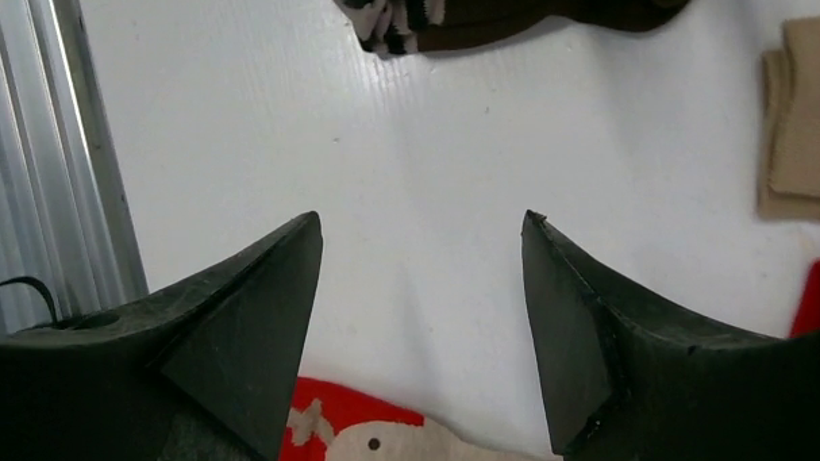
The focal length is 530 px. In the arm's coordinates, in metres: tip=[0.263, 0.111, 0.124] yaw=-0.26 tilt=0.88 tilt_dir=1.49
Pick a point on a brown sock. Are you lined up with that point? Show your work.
Brown sock: at (809, 165)
Going straight down, the gripper lands at: (478, 196)
Gap right in the image ≈ 0.139 m
Gap up in the image ≈ 0.016 m
Image right, in the arm's axes = (cos(yaw), sin(yaw)) = (cos(-0.26), sin(-0.26)) = (0.966, -0.257)
Image up, in the arm's axes = (-sin(yaw), cos(yaw)) = (0.257, 0.966)
Move = gap right · image right + gap up · image up = 0.139 · (0.966, -0.257) + 0.016 · (0.257, 0.966) = (0.138, -0.020) m
New position = tip + move = (0.263, 0.111) + (0.138, -0.020) = (0.401, 0.091) m
Distance to move = √(0.138² + (-0.020)²) = 0.139 m
Lined up (within 0.02 m)? 0.139 ≥ 0.02, so no
